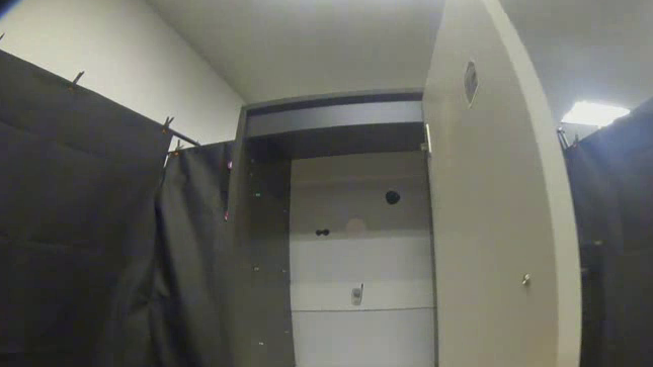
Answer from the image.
**Question:** Please identify which of the spot at (x=431, y=270) and the spot at (x=473, y=312) is nearest the camera.
**Answer:** It looks like the spot at (x=473, y=312) is nearer.

**Question:** i need the depth for the spot at (x=458, y=332)
Give it in centimetres.
**Answer:** Depth: 31.6 centimeters.

**Question:** Please report the distance between the lens and the spot at (x=476, y=114). Give it in centimetres.
**Answer:** 27.1 centimeters.

